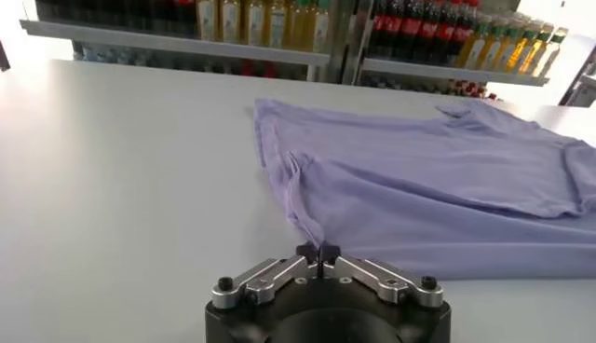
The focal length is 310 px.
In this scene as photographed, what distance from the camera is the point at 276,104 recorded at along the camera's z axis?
428 mm

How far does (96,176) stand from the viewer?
0.270 meters

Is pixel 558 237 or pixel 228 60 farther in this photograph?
pixel 228 60

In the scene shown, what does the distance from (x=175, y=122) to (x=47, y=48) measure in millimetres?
1260

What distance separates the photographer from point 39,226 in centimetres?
21.7

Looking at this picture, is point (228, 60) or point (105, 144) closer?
point (105, 144)

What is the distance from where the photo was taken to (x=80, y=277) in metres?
0.192

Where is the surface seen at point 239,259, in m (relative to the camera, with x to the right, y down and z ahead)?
(-0.042, 0.060, 0.222)

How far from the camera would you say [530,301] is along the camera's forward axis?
232mm

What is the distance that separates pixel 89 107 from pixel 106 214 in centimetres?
19.6

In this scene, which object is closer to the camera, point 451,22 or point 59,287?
point 59,287

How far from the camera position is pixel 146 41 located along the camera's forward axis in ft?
3.015

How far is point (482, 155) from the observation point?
0.399 meters

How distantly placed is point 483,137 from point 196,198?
1.411 ft

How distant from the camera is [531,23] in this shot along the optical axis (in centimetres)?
118.1

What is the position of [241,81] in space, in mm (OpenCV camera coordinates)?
(-93, -157, 507)

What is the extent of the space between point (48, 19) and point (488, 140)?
1.142 meters

